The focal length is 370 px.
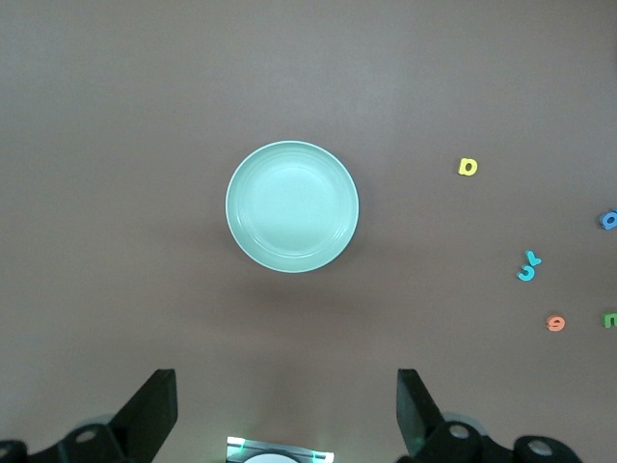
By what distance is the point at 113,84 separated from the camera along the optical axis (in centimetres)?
54.7

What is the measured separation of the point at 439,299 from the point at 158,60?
1.845ft

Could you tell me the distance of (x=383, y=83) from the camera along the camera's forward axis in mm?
535

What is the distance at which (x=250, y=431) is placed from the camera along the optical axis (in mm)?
673

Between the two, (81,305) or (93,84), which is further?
(81,305)

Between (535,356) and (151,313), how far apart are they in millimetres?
650

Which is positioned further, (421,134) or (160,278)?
(160,278)

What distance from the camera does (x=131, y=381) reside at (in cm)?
65.9

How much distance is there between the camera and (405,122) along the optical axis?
21.50 inches

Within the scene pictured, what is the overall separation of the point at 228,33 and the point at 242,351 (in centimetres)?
49.8

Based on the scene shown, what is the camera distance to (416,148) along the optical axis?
21.78 inches

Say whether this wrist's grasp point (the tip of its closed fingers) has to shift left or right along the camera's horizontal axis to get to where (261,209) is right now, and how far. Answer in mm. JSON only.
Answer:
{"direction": "left", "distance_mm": 66}

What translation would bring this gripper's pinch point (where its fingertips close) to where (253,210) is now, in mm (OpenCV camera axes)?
(-79, -101, 408)

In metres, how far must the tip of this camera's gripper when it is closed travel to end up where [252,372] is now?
0.521

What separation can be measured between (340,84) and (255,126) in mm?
138

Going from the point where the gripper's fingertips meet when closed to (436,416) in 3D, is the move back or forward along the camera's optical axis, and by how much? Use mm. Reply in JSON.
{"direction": "back", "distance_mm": 49}

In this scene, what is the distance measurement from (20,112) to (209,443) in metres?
0.634

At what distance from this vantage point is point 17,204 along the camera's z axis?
23.33 inches

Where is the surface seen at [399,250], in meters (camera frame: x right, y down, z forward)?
(0.139, 0.023, 0.589)

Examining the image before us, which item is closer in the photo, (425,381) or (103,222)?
(103,222)

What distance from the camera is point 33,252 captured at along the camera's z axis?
0.609 metres

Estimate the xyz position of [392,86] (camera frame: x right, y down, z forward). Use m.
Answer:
(0.117, -0.215, 0.535)

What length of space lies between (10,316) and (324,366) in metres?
0.547

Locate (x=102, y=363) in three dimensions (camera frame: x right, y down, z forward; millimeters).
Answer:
(-367, 224, 652)

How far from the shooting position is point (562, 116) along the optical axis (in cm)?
53.7
